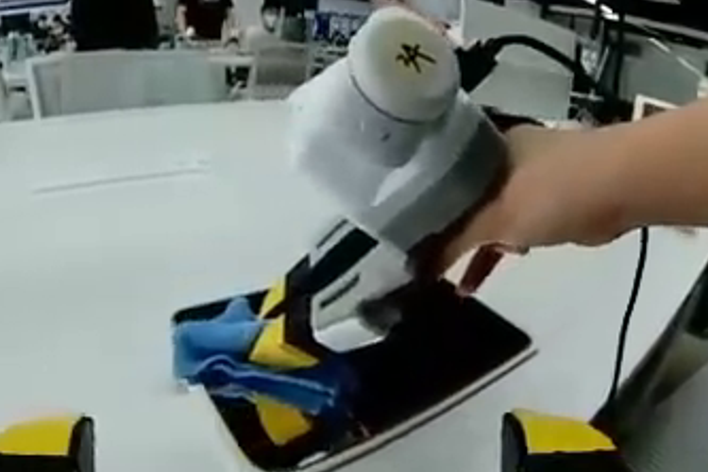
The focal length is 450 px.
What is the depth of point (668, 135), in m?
0.133
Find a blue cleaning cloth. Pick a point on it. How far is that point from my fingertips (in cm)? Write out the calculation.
Where the fingertips would meet: at (283, 403), depth ≈ 12.4 cm
Blue cleaning cloth: at (213, 347), depth ≈ 25.6 cm
Ahead = object depth − fingertip depth = 25.6 − 12.4 = 13.2 cm
Right of the fingertips ≈ -4.4 cm
Down from the fingertips ≈ 1.9 cm
Distance = √(ahead² + right² + down²) = √(13.2² + (-4.4)² + 1.9²) = 14.0 cm
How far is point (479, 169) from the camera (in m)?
0.155
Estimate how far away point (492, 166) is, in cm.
15.8
